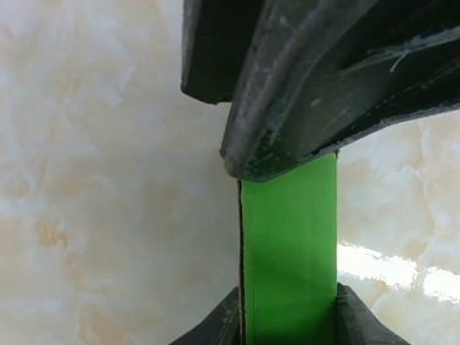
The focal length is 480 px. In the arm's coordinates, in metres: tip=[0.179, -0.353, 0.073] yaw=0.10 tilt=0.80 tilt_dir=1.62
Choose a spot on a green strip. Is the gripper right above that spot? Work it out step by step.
Green strip: at (290, 224)
Spot straight below the gripper: (292, 298)
Offset right in the picture ≈ -0.002 m
Offset up in the picture ≈ 0.024 m
Picture right, in the arm's axes = (cos(yaw), sin(yaw)) = (cos(0.10), sin(0.10)) = (0.995, 0.100)
Picture up, in the arm's axes = (-sin(yaw), cos(yaw)) = (-0.100, 0.995)
Move = offset right × picture right + offset up × picture up = -0.002 × (0.995, 0.100) + 0.024 × (-0.100, 0.995) = (-0.004, 0.024) m
Target = tip + move = (0.179, -0.353) + (-0.004, 0.024) = (0.175, -0.329) m
Length of the move = √((-0.004)² + 0.024²) = 0.024 m
Lined up (within 0.02 m)? 0.024 ≥ 0.02, so no
